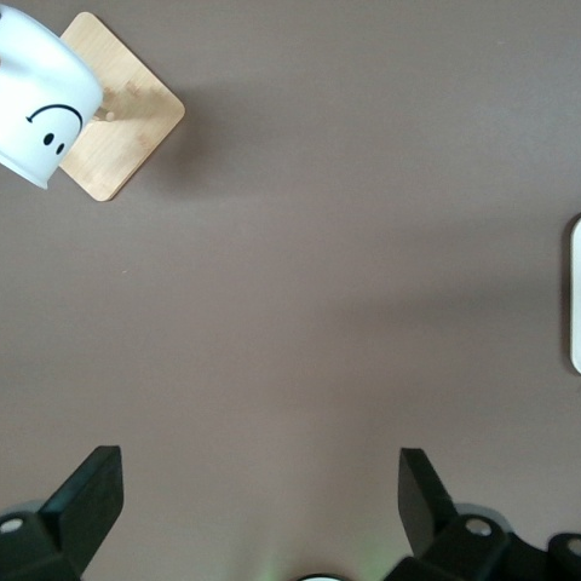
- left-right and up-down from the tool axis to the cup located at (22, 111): 161 mm to the left, 167 mm up
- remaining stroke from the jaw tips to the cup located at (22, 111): 147 mm
